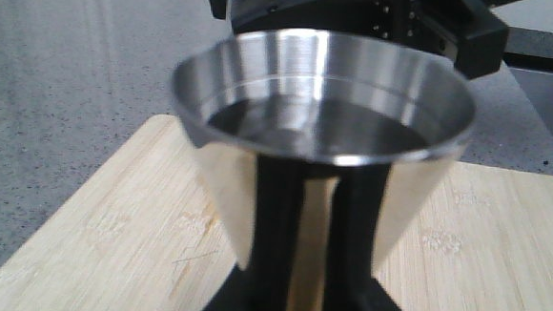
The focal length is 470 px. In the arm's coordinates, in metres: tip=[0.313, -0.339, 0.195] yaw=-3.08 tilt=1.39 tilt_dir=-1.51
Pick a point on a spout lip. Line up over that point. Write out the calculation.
Spout lip: at (251, 64)
Spot straight below the gripper: (300, 288)
Error right in the image ≈ -0.013 m
Error up in the image ≈ 0.004 m
Image right, in the arm's axes = (cos(yaw), sin(yaw)) = (cos(-3.08), sin(-3.08)) = (-0.998, -0.062)
Image up, in the arm's axes = (-sin(yaw), cos(yaw)) = (0.062, -0.998)
Move = error right * image right + error up * image up = -0.013 * (-0.998, -0.062) + 0.004 * (0.062, -0.998) = (0.013, -0.003) m
Goal = tip + move = (0.313, -0.339) + (0.013, -0.003) = (0.326, -0.342) m
Length of the move = sqrt(0.013^2 + (-0.003)^2) = 0.013 m
Already lined up (within 0.02 m)? 0.013 < 0.02, so yes
